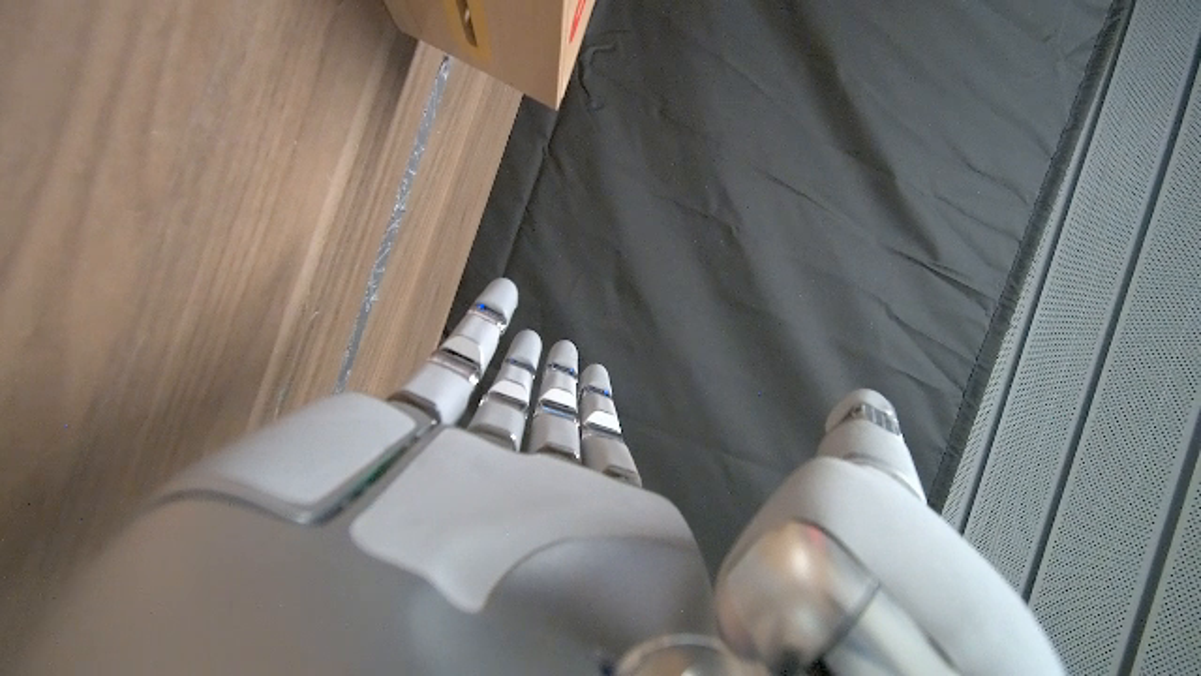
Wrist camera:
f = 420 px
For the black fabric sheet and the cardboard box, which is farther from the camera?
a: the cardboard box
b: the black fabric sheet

b

